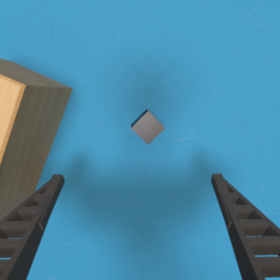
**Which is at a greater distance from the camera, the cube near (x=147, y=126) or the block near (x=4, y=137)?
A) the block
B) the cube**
B

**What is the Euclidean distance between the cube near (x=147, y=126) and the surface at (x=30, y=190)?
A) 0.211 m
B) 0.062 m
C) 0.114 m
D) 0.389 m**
C

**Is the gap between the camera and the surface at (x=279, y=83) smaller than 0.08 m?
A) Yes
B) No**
B

